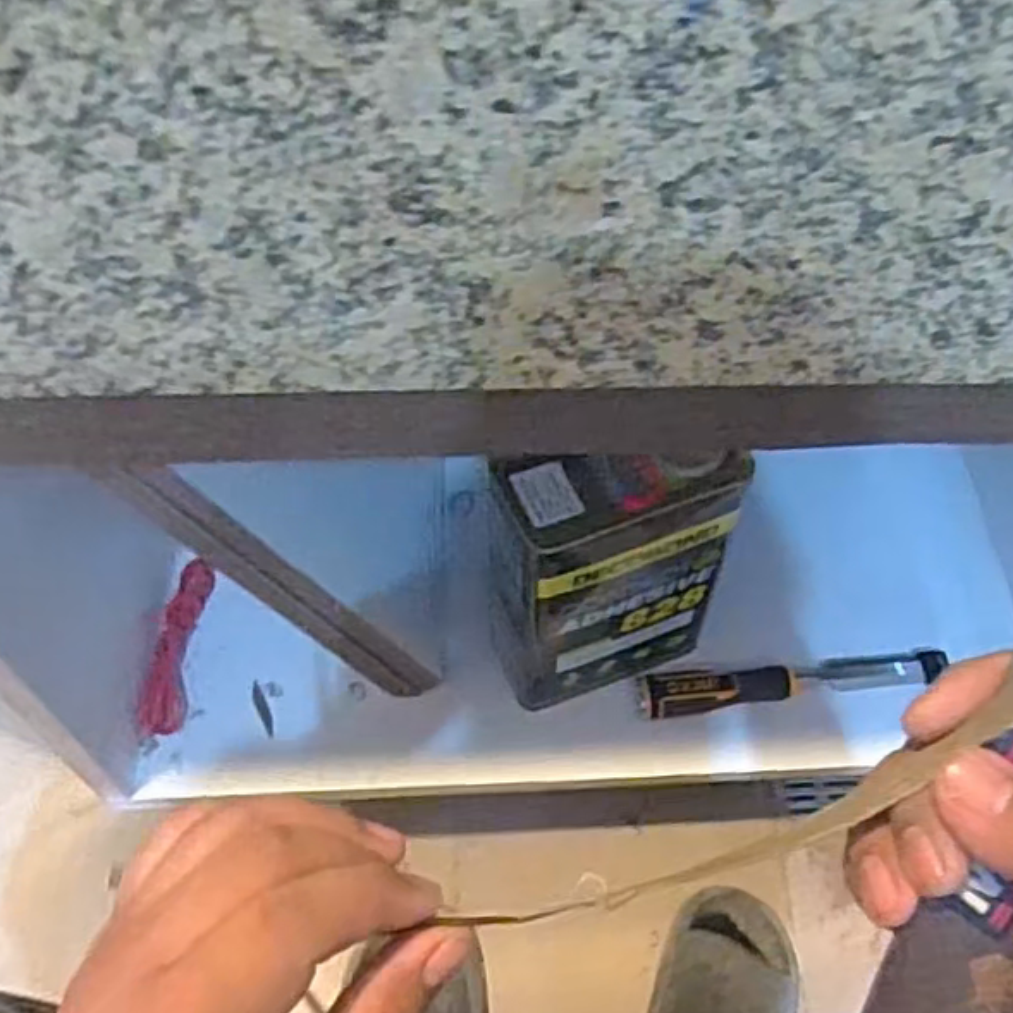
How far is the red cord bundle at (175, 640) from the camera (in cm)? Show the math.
Edges: (193, 557), (152, 744)
Real size ≈ 15.7 cm
Apparent size = sqrt((193 - 152)^2 + (744 - 557)^2) = 191 px
Focal length ≈ 1020 px
Depth = focal length * real size / apparent size = 1020 * 15.7 / 191 = 83.8 cm
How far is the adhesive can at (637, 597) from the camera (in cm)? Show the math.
Edges: (487, 481), (752, 481)
Real size ≈ 19.8 cm
Apparent size = 752 - 487 = 265 px
Depth = focal length * real size / apparent size = 1020 * 19.8 / 265 = 76.2 cm
